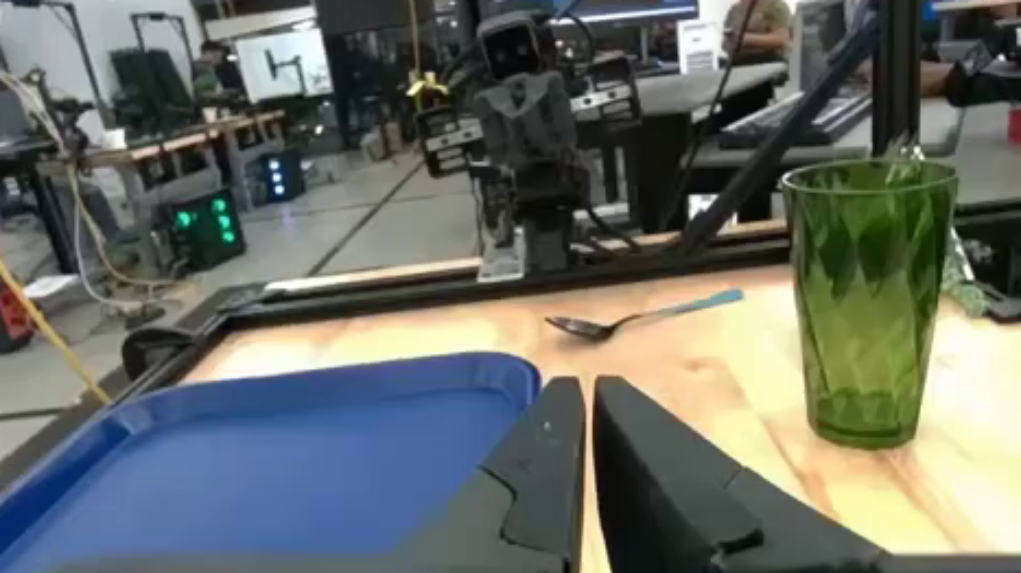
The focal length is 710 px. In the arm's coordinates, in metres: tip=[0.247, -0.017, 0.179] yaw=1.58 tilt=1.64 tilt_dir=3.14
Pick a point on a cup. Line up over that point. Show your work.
Cup: at (871, 206)
Spot straight below the gripper: below the picture
Offset right in the picture: about 0.163 m
Offset up in the picture: about 0.256 m
Picture right, in the arm's axes = (cos(yaw), sin(yaw)) = (cos(1.58), sin(1.58)) = (-0.009, 1.000)
Picture up, in the arm's axes = (-sin(yaw), cos(yaw)) = (-1.000, -0.009)
Move = offset right * picture right + offset up * picture up = 0.163 * (-0.009, 1.000) + 0.256 * (-1.000, -0.009) = (-0.257, 0.161) m
Goal = tip + move = (0.247, -0.017) + (-0.257, 0.161) = (-0.010, 0.144) m
Distance to move = sqrt((-0.257)^2 + 0.161^2) = 0.303 m
Already lined up (within 0.02 m)? 0.303 >= 0.02, so no
